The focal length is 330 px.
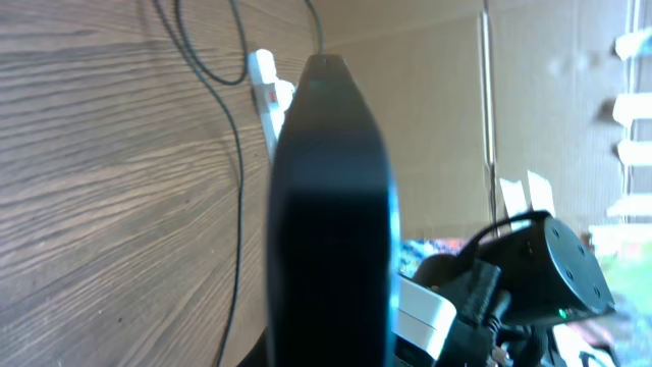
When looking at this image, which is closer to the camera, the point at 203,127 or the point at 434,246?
the point at 203,127

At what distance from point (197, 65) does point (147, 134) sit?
0.441 feet

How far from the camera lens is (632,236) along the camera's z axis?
2.874ft

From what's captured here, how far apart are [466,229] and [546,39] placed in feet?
1.748

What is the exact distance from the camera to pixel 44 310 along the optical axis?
24.1cm

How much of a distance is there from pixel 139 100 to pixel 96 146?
0.072m

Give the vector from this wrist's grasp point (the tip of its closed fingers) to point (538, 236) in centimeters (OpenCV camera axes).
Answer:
(12.9, -0.3, 10.3)

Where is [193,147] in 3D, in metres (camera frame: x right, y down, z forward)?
(-0.166, -0.046, 0.410)

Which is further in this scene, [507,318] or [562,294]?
[507,318]

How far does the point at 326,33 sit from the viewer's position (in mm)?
901

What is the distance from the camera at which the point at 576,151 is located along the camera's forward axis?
2.775ft

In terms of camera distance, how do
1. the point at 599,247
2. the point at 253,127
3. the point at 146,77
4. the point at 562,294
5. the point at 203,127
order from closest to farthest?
the point at 562,294
the point at 146,77
the point at 203,127
the point at 253,127
the point at 599,247

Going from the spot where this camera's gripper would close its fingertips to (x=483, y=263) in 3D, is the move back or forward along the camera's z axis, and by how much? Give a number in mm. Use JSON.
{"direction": "forward", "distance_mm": 117}

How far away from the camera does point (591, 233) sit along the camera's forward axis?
2.952ft

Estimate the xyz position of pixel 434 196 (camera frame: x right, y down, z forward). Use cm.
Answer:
(31.5, 3.4, 96.8)

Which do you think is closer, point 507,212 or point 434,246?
point 507,212

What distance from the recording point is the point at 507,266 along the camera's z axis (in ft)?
0.670

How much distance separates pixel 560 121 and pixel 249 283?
33.29 inches

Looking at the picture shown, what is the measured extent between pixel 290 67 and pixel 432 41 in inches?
15.21

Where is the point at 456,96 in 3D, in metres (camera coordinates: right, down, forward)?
(0.345, -0.234, 0.875)

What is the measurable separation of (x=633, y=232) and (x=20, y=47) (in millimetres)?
1239

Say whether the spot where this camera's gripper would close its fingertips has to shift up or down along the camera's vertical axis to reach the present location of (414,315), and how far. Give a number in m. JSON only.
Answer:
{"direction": "down", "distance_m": 0.021}

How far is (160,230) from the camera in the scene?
35.0 cm

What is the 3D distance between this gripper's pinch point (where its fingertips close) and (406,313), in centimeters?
5.9

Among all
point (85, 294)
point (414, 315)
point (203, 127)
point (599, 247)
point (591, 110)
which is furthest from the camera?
point (599, 247)

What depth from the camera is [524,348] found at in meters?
0.232

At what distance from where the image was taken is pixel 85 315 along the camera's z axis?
26.8cm
